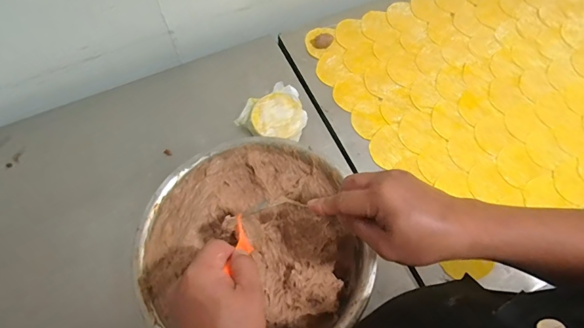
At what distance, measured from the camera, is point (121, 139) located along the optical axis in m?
0.661

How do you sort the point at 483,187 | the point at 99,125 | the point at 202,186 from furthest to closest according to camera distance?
1. the point at 99,125
2. the point at 483,187
3. the point at 202,186

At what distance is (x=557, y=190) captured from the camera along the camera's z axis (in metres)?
0.601

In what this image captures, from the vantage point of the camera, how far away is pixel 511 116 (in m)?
0.664

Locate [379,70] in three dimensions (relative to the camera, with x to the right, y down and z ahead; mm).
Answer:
(165, -177, 714)

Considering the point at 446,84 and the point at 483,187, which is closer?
the point at 483,187

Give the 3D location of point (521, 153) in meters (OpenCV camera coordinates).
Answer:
(0.382, -0.017, 0.630)

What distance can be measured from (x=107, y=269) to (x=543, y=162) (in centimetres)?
72.0

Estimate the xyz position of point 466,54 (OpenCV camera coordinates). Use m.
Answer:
(0.335, -0.210, 0.727)

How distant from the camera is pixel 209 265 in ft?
1.062

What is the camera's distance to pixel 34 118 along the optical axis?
0.671m

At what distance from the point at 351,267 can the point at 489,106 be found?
0.411 metres

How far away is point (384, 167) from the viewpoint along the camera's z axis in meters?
0.620

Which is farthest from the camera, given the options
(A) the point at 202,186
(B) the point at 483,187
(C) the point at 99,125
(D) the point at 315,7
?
(D) the point at 315,7

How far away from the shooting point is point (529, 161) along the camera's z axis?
623 millimetres

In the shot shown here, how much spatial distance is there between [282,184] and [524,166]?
1.329 feet

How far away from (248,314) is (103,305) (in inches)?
14.81

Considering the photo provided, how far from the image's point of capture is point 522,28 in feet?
2.474

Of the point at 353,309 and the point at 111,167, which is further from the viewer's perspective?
the point at 111,167

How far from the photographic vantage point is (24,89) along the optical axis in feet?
2.158

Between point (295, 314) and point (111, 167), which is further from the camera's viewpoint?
point (111, 167)

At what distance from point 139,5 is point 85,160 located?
286 mm

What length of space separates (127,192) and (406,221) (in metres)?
0.473
